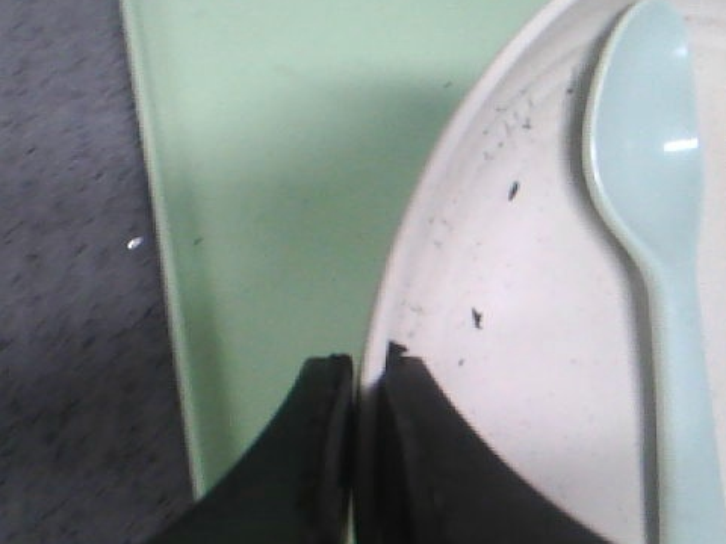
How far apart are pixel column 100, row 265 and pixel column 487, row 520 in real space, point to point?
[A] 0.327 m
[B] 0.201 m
B

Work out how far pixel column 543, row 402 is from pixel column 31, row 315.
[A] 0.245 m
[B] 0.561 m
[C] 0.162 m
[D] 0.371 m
C

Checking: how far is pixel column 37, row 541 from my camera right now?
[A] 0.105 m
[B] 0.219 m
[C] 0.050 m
B

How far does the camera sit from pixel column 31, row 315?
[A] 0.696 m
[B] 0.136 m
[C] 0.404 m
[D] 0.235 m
D

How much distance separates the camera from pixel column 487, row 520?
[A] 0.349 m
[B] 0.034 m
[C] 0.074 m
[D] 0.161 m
C

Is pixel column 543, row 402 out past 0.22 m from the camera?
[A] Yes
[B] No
B

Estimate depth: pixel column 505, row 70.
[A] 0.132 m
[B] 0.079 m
A

